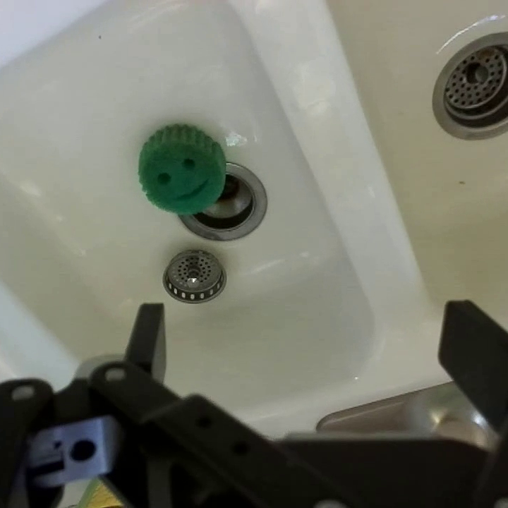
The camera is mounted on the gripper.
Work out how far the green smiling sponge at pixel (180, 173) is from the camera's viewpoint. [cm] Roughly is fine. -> It's roughly 57 cm from the lens.
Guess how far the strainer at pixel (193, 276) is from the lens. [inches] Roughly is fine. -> 26 in from the camera.
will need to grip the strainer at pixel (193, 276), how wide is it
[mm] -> It measures about 81 mm.
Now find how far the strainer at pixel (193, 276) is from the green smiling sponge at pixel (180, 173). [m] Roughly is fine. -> Estimated: 0.15 m.
